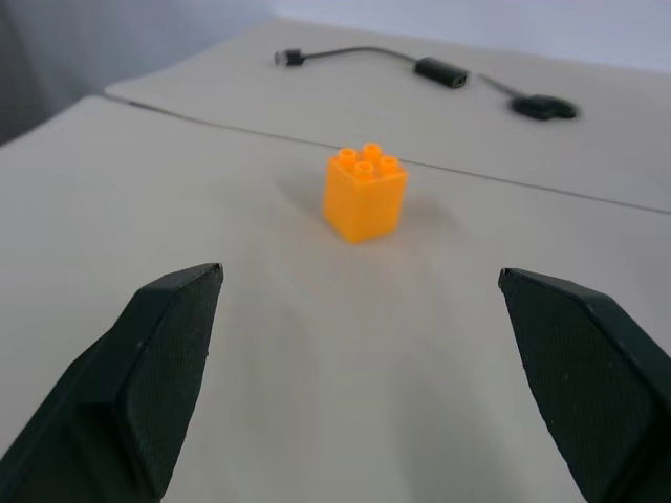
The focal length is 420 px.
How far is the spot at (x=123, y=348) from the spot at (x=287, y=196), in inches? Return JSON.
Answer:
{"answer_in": 7.4}
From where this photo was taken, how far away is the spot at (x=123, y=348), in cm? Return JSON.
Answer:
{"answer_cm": 6.2}
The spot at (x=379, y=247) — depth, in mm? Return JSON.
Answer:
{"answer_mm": 214}
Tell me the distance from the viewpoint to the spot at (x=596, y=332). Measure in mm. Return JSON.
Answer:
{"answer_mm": 68}
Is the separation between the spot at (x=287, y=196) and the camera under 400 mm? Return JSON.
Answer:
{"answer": true}
